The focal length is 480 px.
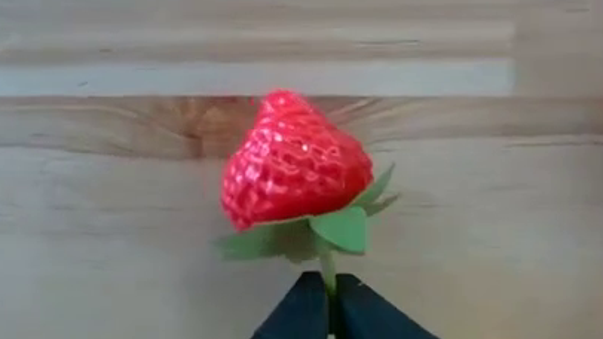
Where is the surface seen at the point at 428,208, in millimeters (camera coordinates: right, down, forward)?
(34, 11, 130)

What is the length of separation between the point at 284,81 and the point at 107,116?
4.3 cm

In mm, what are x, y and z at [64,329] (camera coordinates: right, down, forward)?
(-61, 41, 118)

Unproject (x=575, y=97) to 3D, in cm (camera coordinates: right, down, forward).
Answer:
(7.3, -1.9, 13.3)

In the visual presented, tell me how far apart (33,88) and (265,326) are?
81 mm

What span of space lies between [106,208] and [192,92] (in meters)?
0.04

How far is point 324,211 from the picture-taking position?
0.10 m

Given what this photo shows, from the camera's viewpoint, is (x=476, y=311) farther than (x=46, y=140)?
Yes

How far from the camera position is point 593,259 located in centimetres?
14.0

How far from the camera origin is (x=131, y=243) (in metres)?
0.12

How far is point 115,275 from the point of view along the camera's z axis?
11.8 centimetres

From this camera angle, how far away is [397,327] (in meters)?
0.07

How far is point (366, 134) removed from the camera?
125mm

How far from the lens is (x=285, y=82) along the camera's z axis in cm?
12.0

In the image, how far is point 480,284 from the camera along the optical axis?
13.5cm

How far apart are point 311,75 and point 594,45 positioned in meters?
0.08

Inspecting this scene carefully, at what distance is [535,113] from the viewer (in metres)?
0.13

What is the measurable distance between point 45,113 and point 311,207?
0.07m
